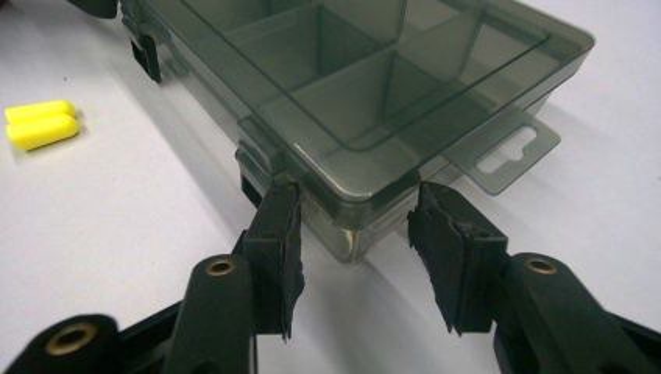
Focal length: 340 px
depth at the box at (374, 77) ... 117 mm
closest to lens, pixel (557, 123) or pixel (219, 223) ... pixel (219, 223)
farther from lens, pixel (114, 137) or pixel (457, 145) ... pixel (114, 137)
pixel (134, 74) camera distance ... 192 mm
range to pixel (52, 197) ... 142 mm
